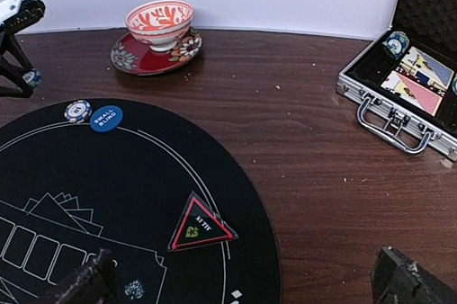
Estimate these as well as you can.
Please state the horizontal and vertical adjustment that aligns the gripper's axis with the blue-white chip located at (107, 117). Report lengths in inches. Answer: The alignment correction needed for the blue-white chip located at (107, 117) in the end effector's frame is 7.3 in left and 3.1 in down.
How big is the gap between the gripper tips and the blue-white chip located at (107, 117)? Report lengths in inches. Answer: The fingertips are 13.8 in from the blue-white chip located at (107, 117).
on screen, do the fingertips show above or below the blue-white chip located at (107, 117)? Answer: In the frame, the fingertips are below the blue-white chip located at (107, 117).
